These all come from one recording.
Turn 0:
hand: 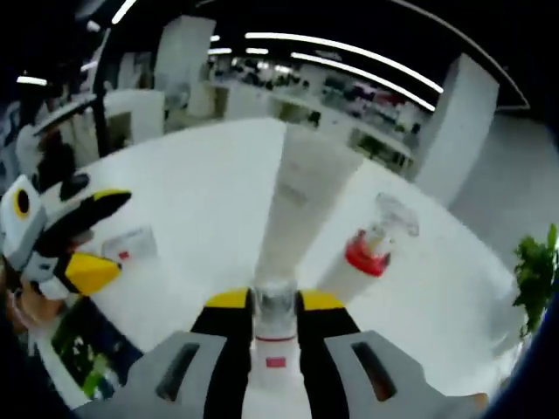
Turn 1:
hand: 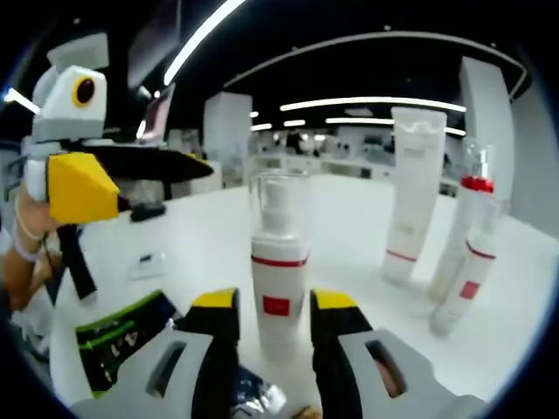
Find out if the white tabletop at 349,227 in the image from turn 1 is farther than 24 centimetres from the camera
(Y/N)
Y
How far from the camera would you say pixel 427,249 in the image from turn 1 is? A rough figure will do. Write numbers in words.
Twenty-three centimetres
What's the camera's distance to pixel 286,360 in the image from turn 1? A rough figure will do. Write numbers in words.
Ten centimetres
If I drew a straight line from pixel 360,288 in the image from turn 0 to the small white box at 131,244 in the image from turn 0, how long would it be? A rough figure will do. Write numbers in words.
Twenty-seven centimetres
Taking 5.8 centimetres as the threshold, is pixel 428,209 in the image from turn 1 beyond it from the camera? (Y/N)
Y
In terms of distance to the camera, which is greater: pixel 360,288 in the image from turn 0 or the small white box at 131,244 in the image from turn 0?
The small white box at 131,244 in the image from turn 0
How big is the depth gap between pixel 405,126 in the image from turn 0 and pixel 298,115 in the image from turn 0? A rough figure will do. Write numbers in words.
Fifty-five centimetres
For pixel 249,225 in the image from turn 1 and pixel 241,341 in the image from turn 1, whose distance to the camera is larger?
Pixel 249,225 in the image from turn 1
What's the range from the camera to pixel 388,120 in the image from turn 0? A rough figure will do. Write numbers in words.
Three hundred sixty-one centimetres
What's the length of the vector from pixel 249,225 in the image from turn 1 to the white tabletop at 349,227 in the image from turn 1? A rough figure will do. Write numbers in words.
Nineteen centimetres
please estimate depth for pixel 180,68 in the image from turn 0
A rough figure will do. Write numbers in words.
Two hundred sixty-seven centimetres
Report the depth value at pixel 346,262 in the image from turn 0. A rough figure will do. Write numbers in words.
Fourteen centimetres
